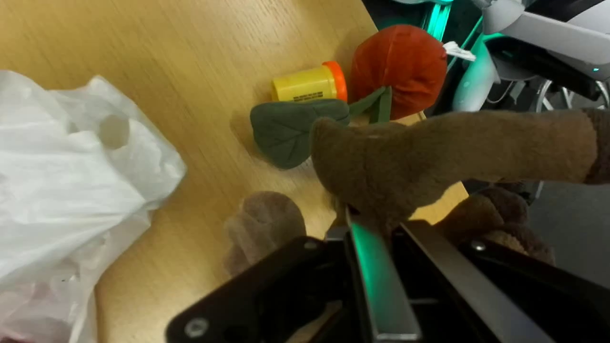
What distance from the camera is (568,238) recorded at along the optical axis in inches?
65.12

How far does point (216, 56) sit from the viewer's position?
29.7 cm

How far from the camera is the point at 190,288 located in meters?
0.285

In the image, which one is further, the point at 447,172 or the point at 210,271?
the point at 210,271

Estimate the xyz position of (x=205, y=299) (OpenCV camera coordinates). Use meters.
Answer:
(-0.026, 0.033, 0.091)

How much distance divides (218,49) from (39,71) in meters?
0.131

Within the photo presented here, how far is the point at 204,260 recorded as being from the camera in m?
0.289

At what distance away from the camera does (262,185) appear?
306 mm

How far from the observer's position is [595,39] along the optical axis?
0.348 metres

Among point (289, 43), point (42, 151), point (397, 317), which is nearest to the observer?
point (397, 317)

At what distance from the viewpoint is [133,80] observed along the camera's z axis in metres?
0.276

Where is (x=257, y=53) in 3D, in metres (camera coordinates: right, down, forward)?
(-0.044, -0.106, 0.308)

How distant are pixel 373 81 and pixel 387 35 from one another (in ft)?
0.120

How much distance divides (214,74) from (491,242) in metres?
0.250

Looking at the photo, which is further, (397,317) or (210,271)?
(210,271)

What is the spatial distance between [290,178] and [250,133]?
0.175 feet

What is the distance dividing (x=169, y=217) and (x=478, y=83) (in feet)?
1.378

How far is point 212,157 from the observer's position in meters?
0.294

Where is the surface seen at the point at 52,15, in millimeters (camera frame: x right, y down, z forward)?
(-189, -118, 260)

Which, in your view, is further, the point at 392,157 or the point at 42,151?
the point at 42,151

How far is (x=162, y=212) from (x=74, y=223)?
0.111 meters

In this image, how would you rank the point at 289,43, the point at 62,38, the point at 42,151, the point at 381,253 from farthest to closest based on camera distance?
the point at 289,43, the point at 62,38, the point at 42,151, the point at 381,253

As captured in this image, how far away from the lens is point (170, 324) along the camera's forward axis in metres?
0.082
